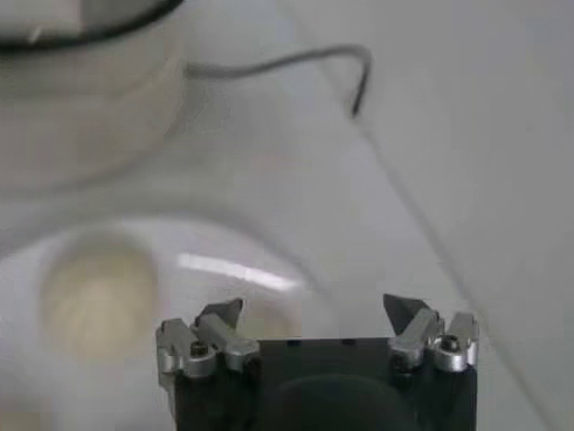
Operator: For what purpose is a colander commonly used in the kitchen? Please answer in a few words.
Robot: Draining water from food
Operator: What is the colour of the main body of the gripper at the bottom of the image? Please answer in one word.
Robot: Black
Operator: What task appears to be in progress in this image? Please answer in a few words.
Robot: Handling round food items
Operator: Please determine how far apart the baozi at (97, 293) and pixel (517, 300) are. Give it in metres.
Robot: 0.373 m
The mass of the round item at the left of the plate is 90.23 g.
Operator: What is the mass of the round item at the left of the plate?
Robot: The mass of the round item is 90.23 g.
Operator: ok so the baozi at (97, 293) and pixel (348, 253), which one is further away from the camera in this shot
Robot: pixel (348, 253)
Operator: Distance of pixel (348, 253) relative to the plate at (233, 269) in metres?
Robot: 0.126 m
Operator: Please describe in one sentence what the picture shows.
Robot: A black gripper with silver fingers is positioned above a pale surface, near a plate holding round, cream-coloured items and a light container with a dark rim.
